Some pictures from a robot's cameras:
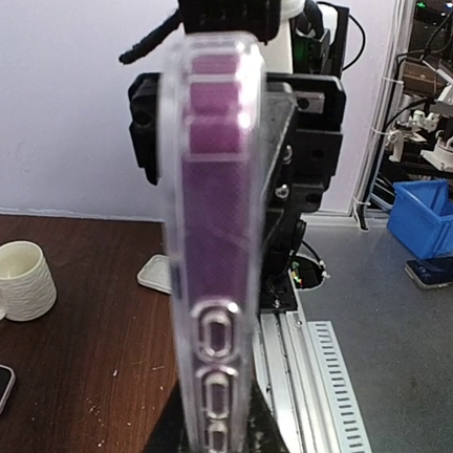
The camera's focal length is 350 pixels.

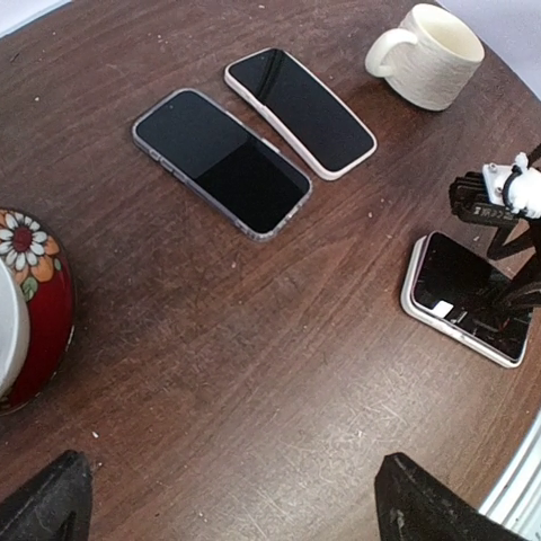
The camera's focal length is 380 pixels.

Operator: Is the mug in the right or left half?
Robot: right
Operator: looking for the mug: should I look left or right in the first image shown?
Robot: left
